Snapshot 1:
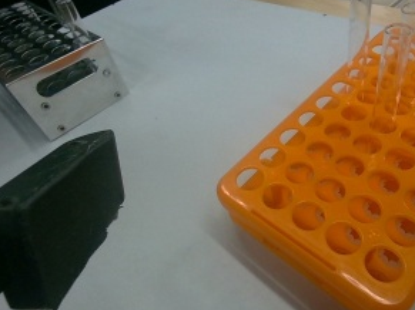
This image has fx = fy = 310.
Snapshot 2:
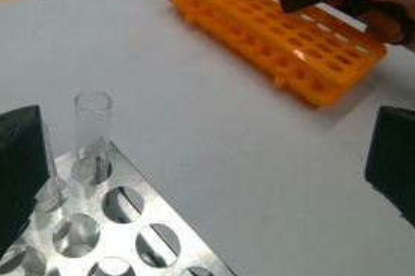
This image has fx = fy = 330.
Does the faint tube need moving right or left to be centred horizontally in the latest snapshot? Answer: right
